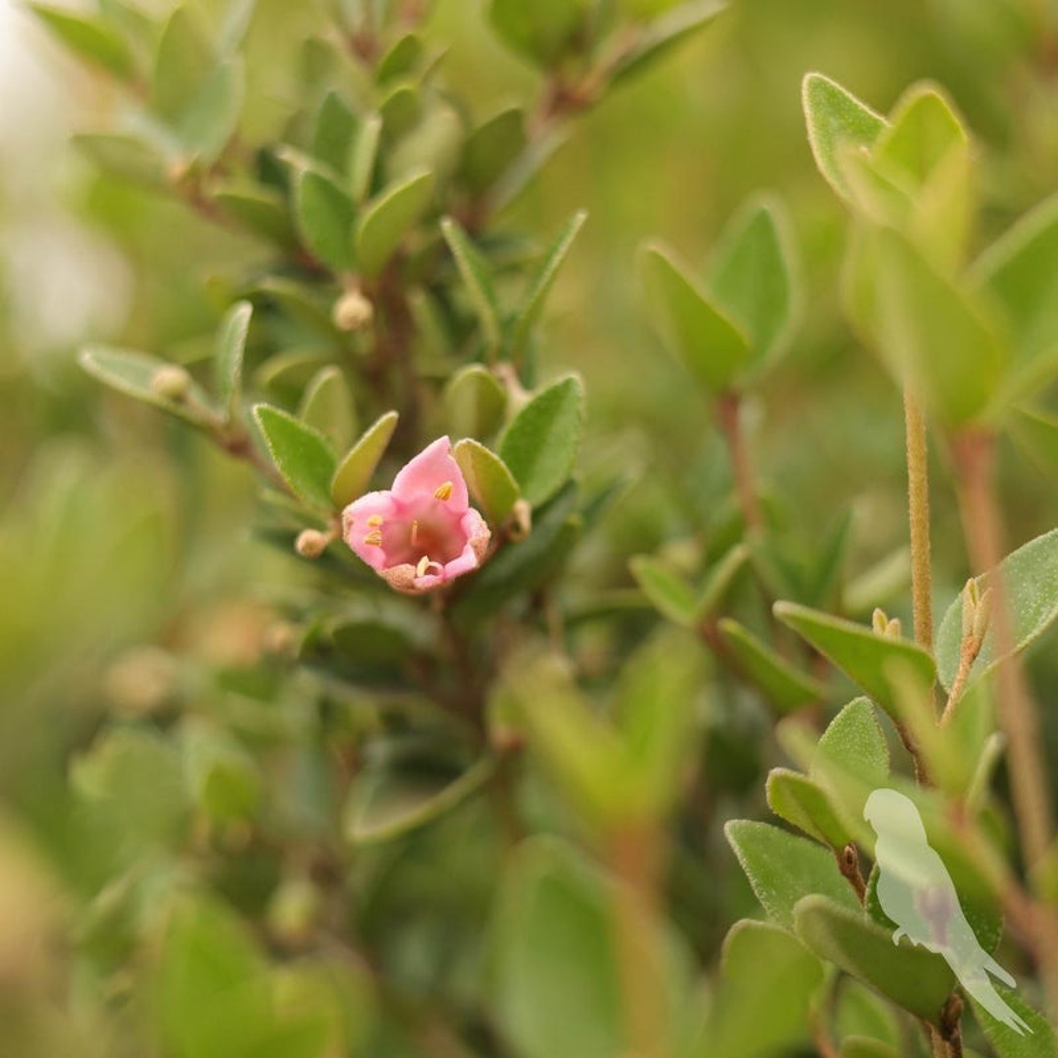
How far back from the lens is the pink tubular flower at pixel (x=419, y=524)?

~16 cm

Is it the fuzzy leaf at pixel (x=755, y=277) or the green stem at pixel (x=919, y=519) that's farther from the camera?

The fuzzy leaf

